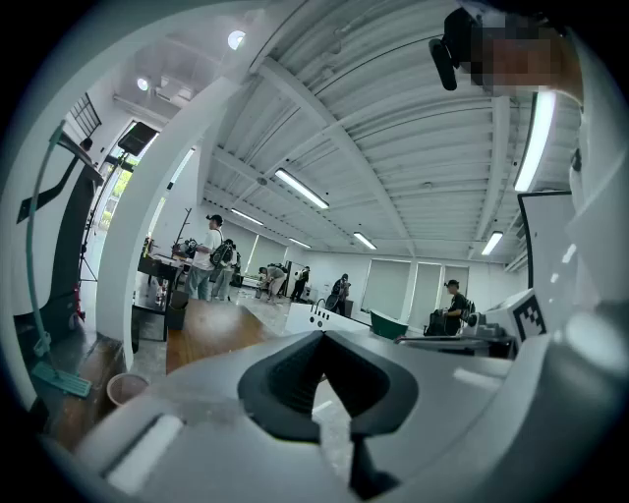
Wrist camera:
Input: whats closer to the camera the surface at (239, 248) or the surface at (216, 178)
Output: the surface at (216, 178)
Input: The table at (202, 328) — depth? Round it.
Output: approximately 59 cm
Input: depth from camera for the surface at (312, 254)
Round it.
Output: approximately 525 cm
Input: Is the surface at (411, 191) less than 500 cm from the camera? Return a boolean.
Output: true
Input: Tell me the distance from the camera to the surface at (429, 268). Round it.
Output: approximately 390 cm
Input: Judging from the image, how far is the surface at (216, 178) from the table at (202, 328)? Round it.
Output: approximately 395 cm
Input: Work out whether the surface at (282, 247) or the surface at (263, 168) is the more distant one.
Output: the surface at (282, 247)
